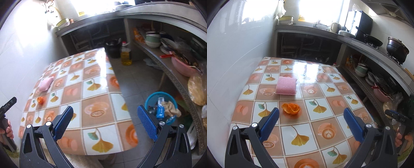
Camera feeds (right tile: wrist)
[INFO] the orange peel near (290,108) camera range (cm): 24.0
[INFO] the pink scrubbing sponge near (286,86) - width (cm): 8.4
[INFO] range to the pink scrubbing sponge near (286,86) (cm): 31.6
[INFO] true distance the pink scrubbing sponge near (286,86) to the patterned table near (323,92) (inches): 6.8
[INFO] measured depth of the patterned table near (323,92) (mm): 371
